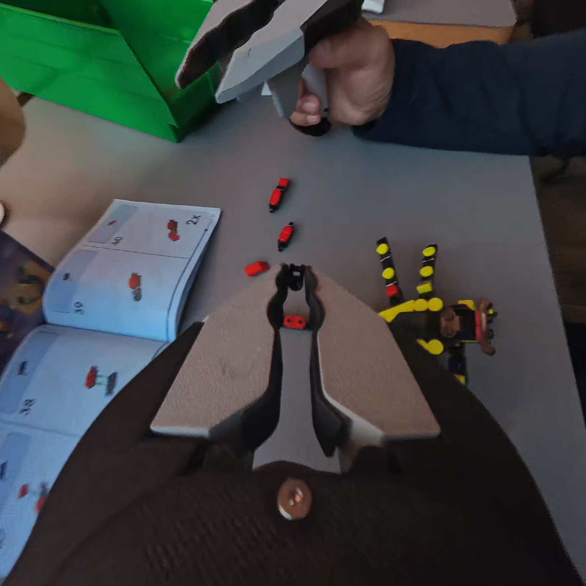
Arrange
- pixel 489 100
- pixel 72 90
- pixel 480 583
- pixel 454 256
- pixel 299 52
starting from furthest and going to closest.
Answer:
1. pixel 72 90
2. pixel 489 100
3. pixel 454 256
4. pixel 299 52
5. pixel 480 583

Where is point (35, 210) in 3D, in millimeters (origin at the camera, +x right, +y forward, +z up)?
(-244, 284, 78)

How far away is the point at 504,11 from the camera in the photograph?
0.382m

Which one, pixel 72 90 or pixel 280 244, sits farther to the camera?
pixel 72 90

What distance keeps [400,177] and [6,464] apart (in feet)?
1.206

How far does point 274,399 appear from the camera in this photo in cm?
7.3

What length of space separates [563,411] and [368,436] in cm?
20.5

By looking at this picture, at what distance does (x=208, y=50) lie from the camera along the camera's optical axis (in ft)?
0.626

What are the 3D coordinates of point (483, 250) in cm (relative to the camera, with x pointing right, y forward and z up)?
(16.2, 24.4, 3.5)

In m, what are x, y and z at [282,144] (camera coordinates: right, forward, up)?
(-0.010, 0.317, 0.159)

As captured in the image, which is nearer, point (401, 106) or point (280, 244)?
point (280, 244)

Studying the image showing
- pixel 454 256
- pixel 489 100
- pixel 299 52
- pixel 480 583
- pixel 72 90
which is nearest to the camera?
pixel 480 583

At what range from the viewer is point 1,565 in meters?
0.157

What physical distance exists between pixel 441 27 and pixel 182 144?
36.1cm

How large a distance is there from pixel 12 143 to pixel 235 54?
21.4 centimetres

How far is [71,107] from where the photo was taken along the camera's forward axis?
0.361 meters

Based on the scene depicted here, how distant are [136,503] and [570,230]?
1585mm

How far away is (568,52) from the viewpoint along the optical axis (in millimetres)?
250

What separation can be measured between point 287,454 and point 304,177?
0.243 meters

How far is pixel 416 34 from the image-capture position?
38.2 centimetres

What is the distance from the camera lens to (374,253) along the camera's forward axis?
0.248m

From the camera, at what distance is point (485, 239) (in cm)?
24.9
